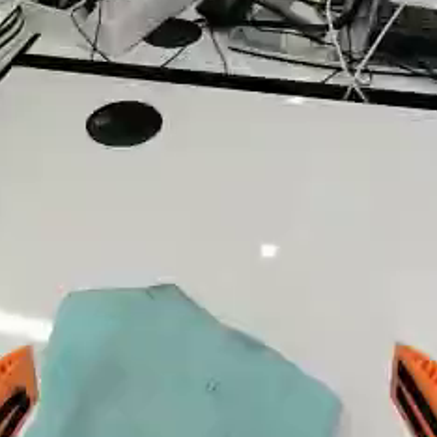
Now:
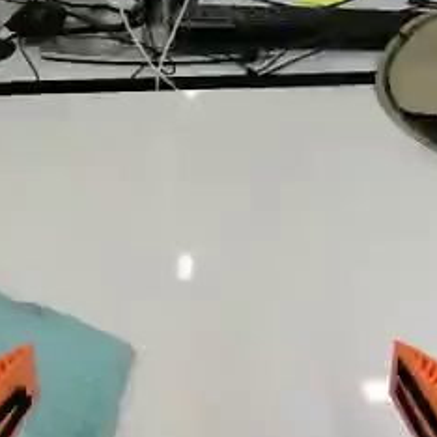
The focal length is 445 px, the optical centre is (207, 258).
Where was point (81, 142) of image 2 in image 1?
[273, 153]
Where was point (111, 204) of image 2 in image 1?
[308, 230]
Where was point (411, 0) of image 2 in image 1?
out of view
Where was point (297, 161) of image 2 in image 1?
out of view
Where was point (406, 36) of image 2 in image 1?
out of view
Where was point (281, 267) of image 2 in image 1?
out of view
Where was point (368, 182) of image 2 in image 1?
out of view
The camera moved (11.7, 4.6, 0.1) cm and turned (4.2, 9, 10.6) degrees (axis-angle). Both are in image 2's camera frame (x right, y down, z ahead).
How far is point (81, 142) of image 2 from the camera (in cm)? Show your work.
In image 1: (273, 153)
Lens distortion: small
With the camera's turn undone = (273, 153) rotated by (-4.2, -9, -10.6) degrees = (186, 184)
Disparity in x = 186 - 81 = 105 px
Pixels from centre = 186 - 207 = -21 px
Depth = (focal length · move right - pixels from centre · move ahead) / disparity = (445 · 11.7 - (-21) · 0.1) / 105 = (5206.5 - (-2.1)) / 105 = 5208.6 / 105 = 49.6 cm
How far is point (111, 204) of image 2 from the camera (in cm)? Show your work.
In image 1: (308, 230)
Lens distortion: small
With the camera's turn undone = (308, 230) rotated by (-4.2, -9, -10.6) degrees = (233, 252)
Disparity in x = 233 - 111 = 122 px
Pixels from centre = 233 - 207 = 26 px
Depth = (focal length · move right - pixels from centre · move ahead) / disparity = (445 · 11.7 - 26 · 0.1) / 122 = (5206.5 - 2.6) / 122 = 5203.9 / 122 = 42.7 cm
